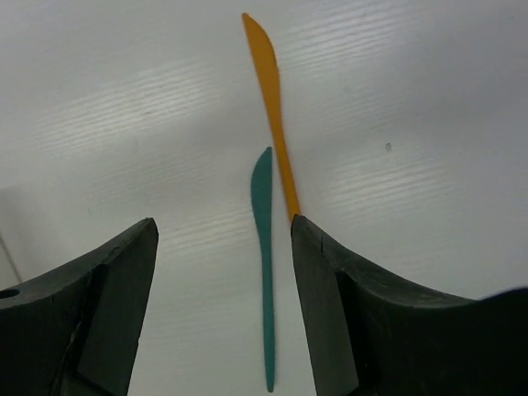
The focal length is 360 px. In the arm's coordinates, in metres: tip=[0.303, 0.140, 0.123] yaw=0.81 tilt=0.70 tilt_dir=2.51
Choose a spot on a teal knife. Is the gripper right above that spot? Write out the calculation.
Teal knife: pixel (262, 189)
Spot straight below the gripper: (245, 180)
Offset right in the picture ≈ 0.012 m
Offset up in the picture ≈ -0.005 m
Picture right, in the arm's axes = (cos(yaw), sin(yaw)) = (cos(0.81), sin(0.81)) = (0.689, 0.724)
Picture up, in the arm's axes = (-sin(yaw), cos(yaw)) = (-0.724, 0.689)
Move = offset right · picture right + offset up · picture up = 0.012 · (0.689, 0.724) + (-0.005) · (-0.724, 0.689) = (0.012, 0.005) m
Target = tip + move = (0.303, 0.140) + (0.012, 0.005) = (0.315, 0.145) m
Distance to move = √(0.012² + 0.005²) = 0.013 m
Lined up (within 0.02 m)? 0.013 < 0.02, so yes
